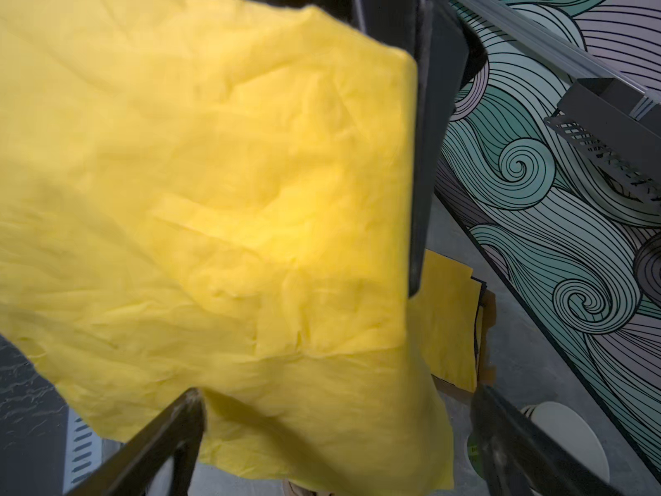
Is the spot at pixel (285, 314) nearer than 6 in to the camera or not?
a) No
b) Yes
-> b
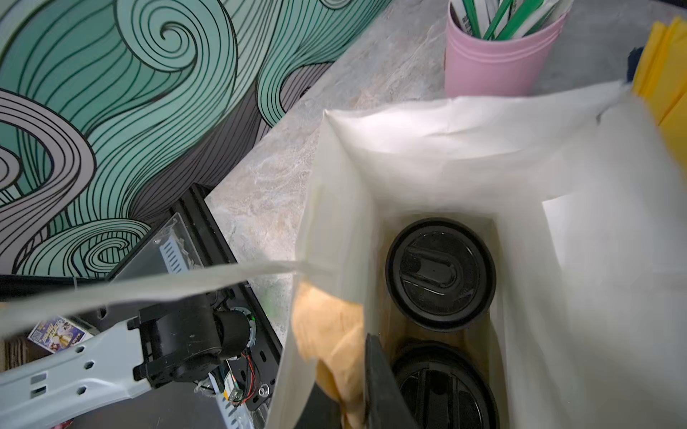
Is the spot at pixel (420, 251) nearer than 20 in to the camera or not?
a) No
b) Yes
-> b
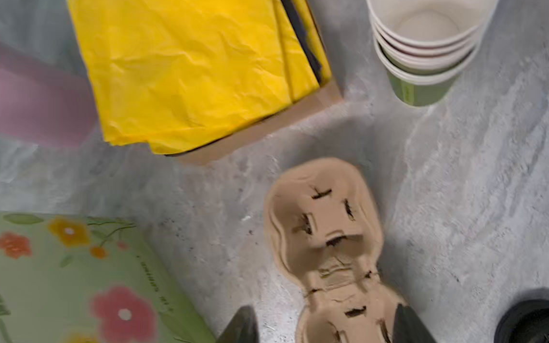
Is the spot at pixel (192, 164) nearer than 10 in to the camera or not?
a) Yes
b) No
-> b
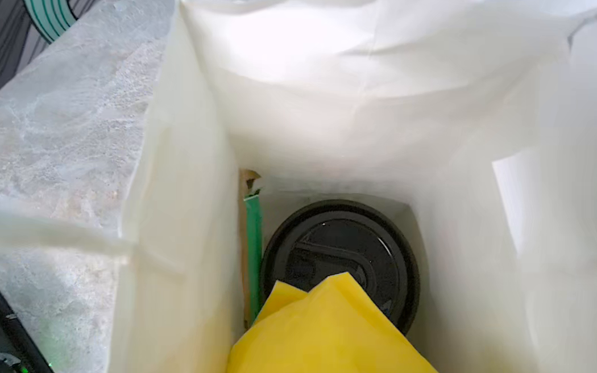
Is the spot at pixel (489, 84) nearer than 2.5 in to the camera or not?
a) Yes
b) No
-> b
